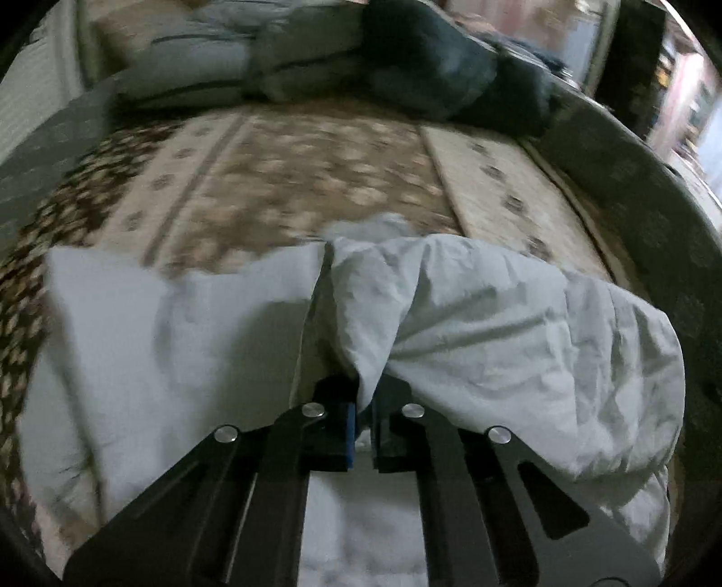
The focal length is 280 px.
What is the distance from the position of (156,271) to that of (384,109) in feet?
2.057

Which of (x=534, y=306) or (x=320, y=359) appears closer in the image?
(x=320, y=359)

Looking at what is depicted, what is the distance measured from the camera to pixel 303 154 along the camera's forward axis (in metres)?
0.432

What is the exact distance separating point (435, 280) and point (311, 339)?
69 mm

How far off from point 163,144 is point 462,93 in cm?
72.8

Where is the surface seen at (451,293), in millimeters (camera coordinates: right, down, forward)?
(47, 2, 139)

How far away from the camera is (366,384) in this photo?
0.313 feet

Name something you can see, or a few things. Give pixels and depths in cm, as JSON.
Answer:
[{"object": "large white garment", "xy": [497, 334], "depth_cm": 13.6}]

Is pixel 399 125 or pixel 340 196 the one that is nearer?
pixel 340 196

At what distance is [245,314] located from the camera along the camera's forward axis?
19.9cm

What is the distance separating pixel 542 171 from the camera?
20.02 inches

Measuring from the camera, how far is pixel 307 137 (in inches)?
18.59

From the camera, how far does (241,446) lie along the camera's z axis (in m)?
0.064

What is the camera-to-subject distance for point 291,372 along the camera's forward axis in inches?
6.88

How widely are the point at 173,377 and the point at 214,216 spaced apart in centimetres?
25.3

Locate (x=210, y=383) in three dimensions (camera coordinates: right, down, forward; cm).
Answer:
(-10.4, 6.6, 16.6)

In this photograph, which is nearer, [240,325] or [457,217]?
[240,325]

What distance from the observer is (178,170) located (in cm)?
40.7
